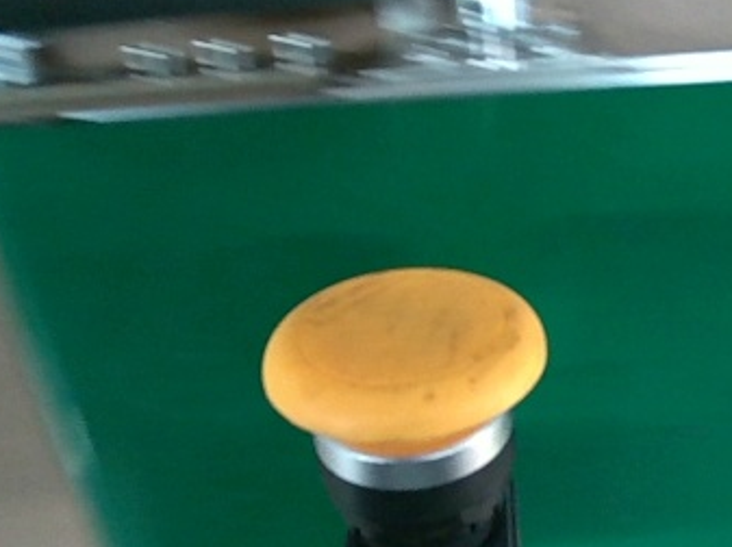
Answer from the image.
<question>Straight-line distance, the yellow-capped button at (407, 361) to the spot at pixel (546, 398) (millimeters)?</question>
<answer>78 mm</answer>
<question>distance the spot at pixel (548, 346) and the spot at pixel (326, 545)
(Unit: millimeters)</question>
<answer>76 mm</answer>
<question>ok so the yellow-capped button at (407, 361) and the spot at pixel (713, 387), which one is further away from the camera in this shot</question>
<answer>the spot at pixel (713, 387)</answer>
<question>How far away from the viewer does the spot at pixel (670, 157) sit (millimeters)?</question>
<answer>159 mm</answer>
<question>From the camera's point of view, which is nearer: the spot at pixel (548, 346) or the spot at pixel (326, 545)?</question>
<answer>the spot at pixel (548, 346)</answer>
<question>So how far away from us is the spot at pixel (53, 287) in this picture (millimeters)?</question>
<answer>189 mm</answer>
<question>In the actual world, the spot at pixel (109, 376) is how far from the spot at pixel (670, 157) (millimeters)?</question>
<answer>130 mm</answer>
